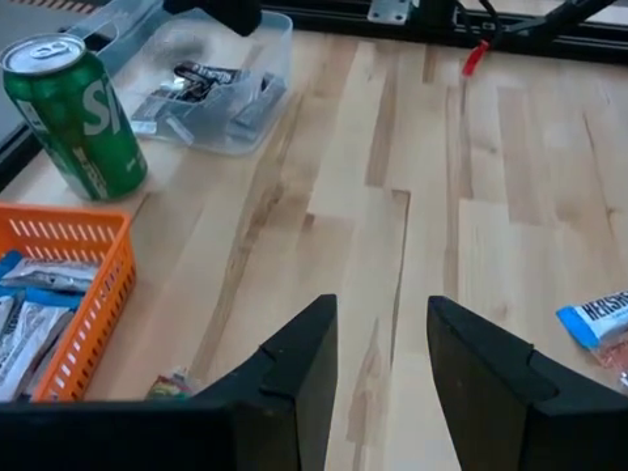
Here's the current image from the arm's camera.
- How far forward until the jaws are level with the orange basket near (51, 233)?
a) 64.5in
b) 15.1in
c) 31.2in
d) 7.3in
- d
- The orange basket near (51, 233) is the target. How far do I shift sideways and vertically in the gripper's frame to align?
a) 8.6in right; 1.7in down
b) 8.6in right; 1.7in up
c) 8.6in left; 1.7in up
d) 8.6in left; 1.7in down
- d
